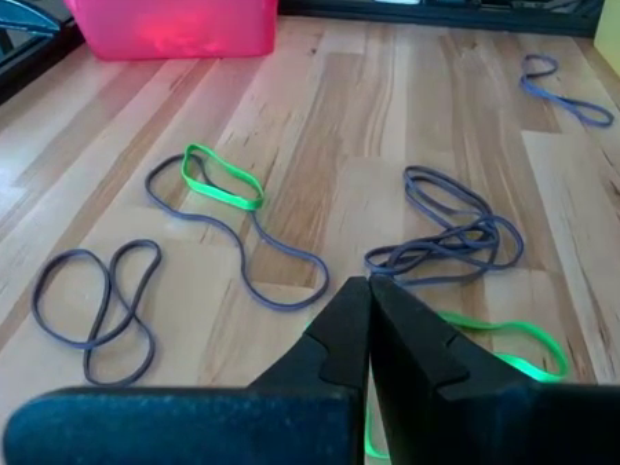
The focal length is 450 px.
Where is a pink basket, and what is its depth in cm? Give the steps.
Position in the image: (145, 18)
Edges: (73, 15), (276, 15)
Span in pixels = 276 - 73 = 203 px
Real span ~ 17.1 cm
Depth = focal length * real span / span in pixels = 450 * 17.1 / 203 = 37.9 cm
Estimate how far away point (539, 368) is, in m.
0.20
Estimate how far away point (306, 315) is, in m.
0.22
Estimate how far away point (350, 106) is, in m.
0.36
